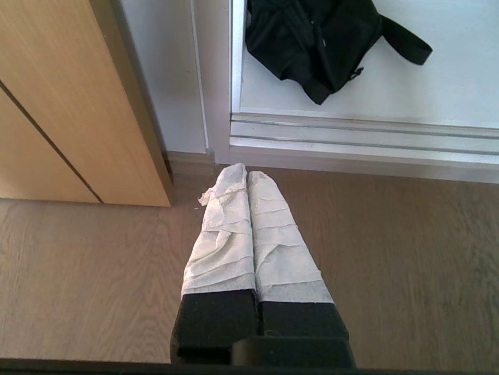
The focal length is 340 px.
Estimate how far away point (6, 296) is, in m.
0.680
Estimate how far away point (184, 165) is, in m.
0.759
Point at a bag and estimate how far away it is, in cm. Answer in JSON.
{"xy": [311, 37], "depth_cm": 70.6}
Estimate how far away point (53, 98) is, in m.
0.416
